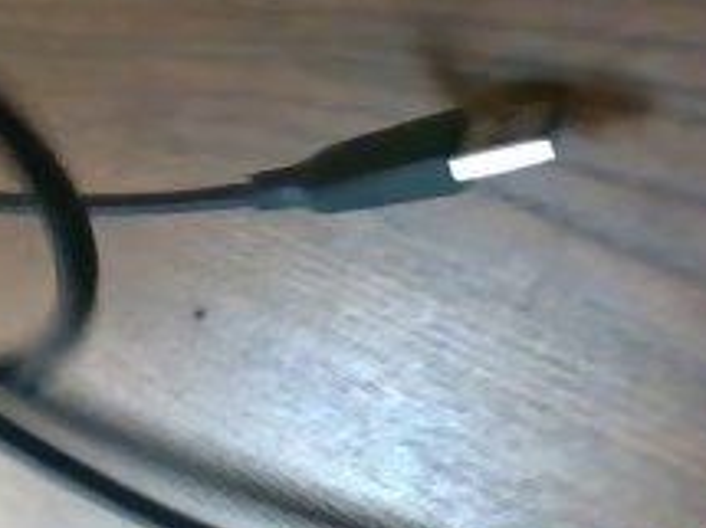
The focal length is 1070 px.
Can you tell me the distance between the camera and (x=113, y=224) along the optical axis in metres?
0.274

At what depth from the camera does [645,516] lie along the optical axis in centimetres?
17.0

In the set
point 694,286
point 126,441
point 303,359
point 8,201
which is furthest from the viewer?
point 8,201

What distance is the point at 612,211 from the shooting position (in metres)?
0.167

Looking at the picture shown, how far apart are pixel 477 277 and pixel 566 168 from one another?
0.025 meters

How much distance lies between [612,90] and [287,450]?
10.9 centimetres

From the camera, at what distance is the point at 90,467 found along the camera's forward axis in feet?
1.011

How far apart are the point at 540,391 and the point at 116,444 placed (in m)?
0.151

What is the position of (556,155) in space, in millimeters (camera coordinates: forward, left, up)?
(172, -30, 16)

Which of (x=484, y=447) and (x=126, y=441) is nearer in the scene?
(x=484, y=447)

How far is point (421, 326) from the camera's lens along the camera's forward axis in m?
0.198

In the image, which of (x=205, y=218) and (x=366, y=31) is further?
(x=205, y=218)

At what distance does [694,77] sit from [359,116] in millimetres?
64

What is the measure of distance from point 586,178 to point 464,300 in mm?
32

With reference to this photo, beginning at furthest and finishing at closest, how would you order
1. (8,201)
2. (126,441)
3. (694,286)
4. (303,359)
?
(8,201), (126,441), (303,359), (694,286)

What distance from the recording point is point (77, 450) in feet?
1.024

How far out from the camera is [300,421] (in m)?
0.229

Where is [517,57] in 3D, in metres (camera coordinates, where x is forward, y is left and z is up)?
(0.175, -0.024, 0.031)

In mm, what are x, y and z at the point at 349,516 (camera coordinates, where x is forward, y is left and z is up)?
(222, 1, -53)

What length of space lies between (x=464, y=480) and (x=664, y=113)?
0.074 m

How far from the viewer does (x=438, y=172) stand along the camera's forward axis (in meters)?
0.185

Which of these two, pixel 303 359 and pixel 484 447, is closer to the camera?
pixel 484 447

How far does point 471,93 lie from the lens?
0.182 m
